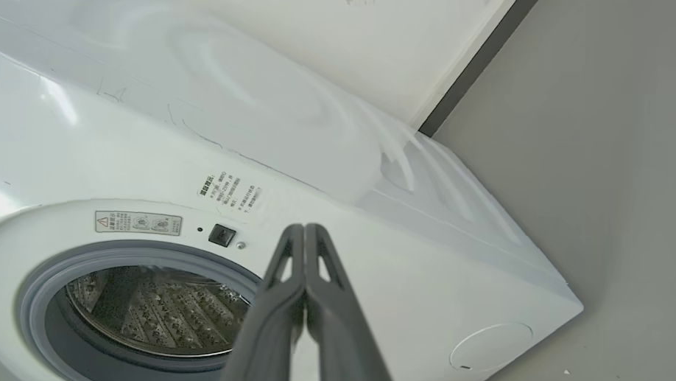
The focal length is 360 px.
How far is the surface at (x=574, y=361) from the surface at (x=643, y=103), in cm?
Around 38.2cm.

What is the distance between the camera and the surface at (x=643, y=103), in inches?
Around 22.3in.

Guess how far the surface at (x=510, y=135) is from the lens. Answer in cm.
Around 76.9cm.

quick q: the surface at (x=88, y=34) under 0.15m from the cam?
No.

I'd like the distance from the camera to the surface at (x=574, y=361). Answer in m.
Around 0.489m.

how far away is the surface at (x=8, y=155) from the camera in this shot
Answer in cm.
Around 26.4cm.

